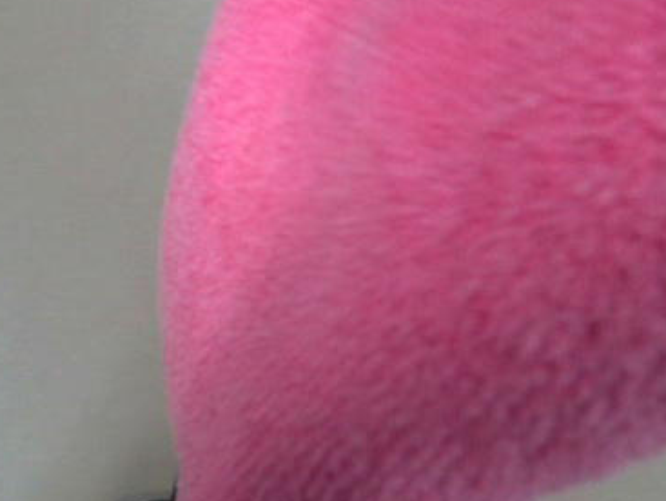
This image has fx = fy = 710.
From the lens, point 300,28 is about 180mm away.
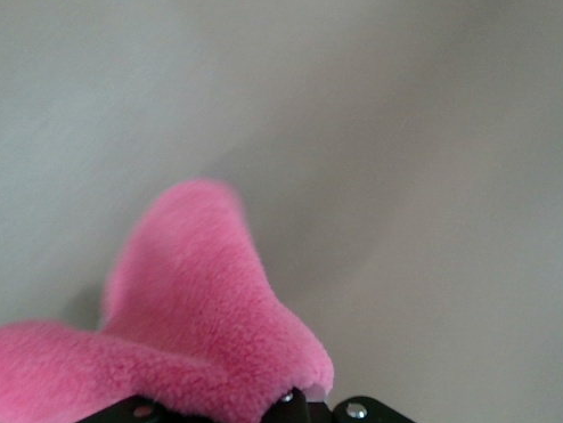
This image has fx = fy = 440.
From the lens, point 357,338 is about 362mm away.
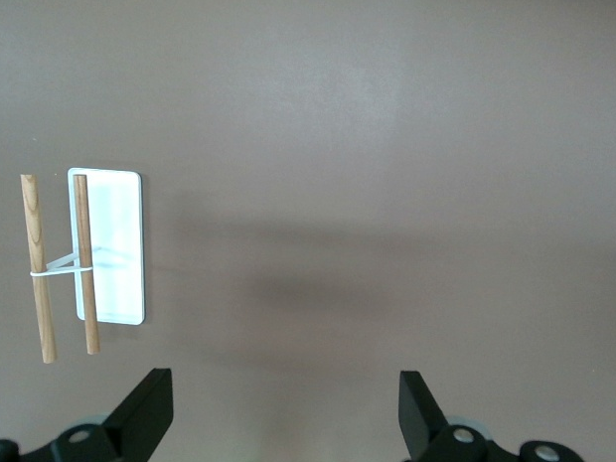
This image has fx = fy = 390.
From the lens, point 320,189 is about 550mm away.
